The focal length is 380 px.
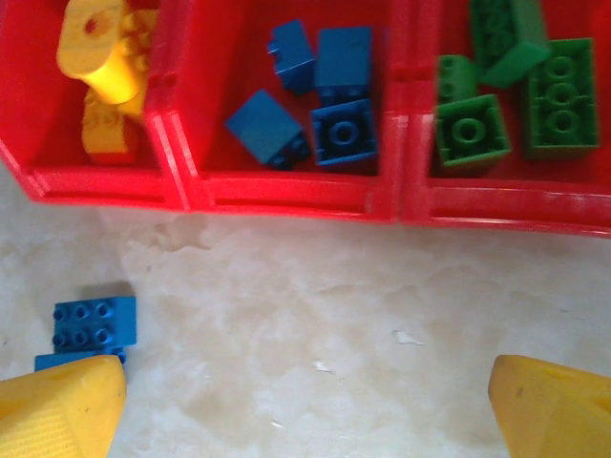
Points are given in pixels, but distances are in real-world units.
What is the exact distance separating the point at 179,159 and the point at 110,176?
0.185ft

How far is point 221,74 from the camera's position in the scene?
0.230m

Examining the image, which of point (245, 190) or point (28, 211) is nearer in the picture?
point (245, 190)

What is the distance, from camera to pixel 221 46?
0.226m

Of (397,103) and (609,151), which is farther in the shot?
(609,151)

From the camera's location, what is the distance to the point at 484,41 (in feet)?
0.708

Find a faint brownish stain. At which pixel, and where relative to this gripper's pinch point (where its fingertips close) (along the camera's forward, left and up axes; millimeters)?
(177,232), offset (167, 90, 36)

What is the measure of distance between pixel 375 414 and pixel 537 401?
0.510ft

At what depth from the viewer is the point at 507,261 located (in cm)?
21.6

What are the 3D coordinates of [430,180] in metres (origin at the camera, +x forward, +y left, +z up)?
(0.185, -0.061, 0.026)

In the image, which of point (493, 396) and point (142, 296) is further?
point (142, 296)

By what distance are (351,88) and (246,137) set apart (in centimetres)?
6.8

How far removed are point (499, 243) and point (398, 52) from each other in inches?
4.89

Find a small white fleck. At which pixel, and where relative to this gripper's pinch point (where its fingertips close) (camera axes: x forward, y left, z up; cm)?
(406, 336), offset (12.6, -5.8, -2.5)

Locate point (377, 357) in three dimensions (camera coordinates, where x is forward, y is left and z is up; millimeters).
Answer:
(221, -42, -73)

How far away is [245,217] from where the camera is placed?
0.252 m

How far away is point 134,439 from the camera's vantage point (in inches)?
9.45

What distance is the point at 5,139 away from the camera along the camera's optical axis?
22.4 centimetres

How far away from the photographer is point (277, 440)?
0.732ft
